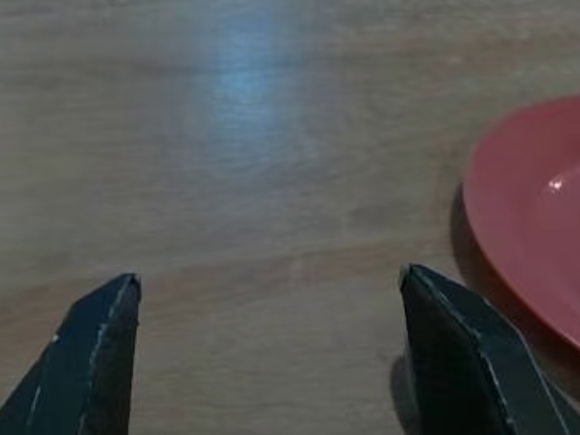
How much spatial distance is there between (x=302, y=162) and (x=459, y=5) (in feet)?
0.718

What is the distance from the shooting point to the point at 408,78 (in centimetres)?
42.1

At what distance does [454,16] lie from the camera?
1.587ft

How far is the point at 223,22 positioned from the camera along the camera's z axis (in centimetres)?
46.9

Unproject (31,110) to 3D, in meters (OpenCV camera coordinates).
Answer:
(-0.147, -0.061, 0.379)

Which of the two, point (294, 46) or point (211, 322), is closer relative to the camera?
point (211, 322)

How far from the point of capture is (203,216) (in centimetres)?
31.9

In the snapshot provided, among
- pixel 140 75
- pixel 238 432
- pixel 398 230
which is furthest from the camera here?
pixel 140 75

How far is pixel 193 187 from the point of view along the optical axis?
1.097ft

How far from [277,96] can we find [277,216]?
0.105 metres

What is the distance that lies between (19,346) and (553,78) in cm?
33.7

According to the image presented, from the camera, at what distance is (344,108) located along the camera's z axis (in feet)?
1.288

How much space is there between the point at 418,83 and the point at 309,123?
0.263 ft

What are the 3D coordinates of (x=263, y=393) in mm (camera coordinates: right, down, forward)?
(-10, 63, 249)

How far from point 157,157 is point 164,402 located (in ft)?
0.479

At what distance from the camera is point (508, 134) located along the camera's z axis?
0.357 m

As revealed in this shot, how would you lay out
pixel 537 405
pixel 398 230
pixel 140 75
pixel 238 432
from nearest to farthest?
1. pixel 537 405
2. pixel 238 432
3. pixel 398 230
4. pixel 140 75

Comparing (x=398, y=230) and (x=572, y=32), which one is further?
(x=572, y=32)

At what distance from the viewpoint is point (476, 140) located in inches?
14.78

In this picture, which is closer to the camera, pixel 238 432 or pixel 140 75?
pixel 238 432

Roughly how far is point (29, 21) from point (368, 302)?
325 millimetres

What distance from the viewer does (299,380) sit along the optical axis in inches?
10.03

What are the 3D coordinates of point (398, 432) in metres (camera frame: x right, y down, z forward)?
(0.037, 0.073, 0.242)
